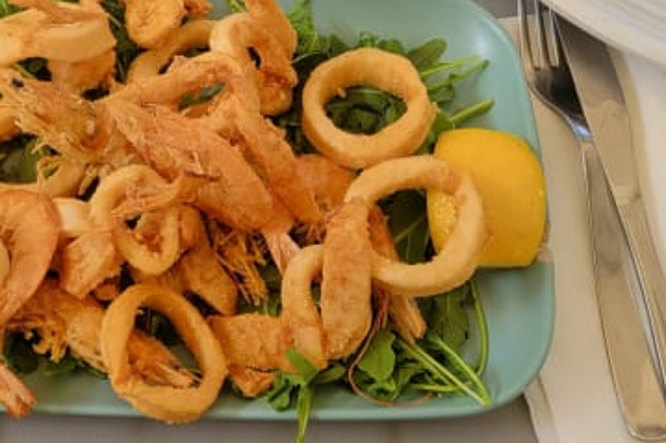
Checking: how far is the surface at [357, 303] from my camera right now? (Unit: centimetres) The depth is 50.1 centimetres.
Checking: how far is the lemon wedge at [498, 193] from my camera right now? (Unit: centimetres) The depth is 53.5 centimetres.
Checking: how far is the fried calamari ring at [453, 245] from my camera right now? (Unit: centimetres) The depth is 51.4 centimetres.
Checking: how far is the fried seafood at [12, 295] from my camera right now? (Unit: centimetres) The depth is 50.2 centimetres.
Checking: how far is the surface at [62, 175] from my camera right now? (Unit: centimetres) The depth is 54.2 centimetres.
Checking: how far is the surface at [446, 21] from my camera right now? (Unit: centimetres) The depth is 60.5 centimetres.
